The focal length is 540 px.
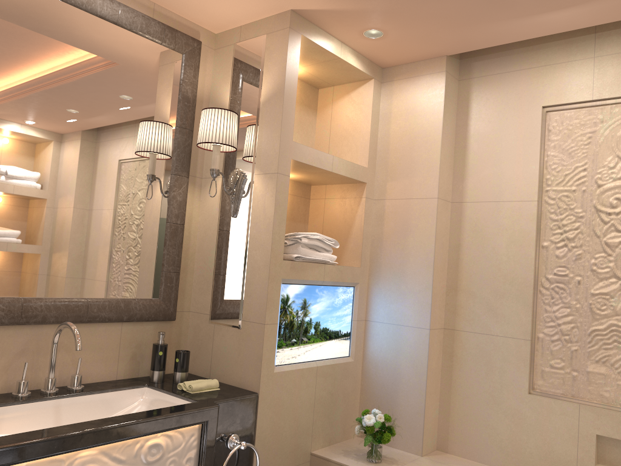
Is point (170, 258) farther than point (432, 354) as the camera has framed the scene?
No

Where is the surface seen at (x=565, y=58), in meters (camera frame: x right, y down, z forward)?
(1.17, -0.80, 2.47)

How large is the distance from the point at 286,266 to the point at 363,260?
0.60m

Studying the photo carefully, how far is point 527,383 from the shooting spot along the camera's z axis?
243 centimetres

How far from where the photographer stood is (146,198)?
234 cm

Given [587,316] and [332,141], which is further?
[332,141]

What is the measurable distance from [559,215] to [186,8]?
6.31 ft

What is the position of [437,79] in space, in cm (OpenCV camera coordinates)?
(64, -77, 271)

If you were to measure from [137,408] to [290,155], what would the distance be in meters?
1.22

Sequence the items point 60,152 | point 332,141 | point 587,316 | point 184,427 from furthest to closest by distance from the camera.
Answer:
point 332,141 > point 587,316 > point 60,152 > point 184,427

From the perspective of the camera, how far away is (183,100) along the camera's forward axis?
246 cm

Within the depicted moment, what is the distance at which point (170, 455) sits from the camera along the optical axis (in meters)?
1.86

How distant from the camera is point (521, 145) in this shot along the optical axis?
256cm

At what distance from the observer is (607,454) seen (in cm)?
224

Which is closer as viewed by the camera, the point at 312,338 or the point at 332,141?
the point at 312,338

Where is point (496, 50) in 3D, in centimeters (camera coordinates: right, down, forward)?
(93, -91, 268)

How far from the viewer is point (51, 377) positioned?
6.48 ft

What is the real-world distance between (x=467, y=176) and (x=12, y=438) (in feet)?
7.22

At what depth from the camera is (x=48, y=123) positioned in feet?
6.58

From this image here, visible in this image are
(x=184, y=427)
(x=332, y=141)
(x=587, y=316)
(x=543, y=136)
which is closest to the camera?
(x=184, y=427)

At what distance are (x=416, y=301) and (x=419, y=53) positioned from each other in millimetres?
1239

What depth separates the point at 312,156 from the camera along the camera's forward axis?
2.47 metres

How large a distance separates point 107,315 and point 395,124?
1.69 metres
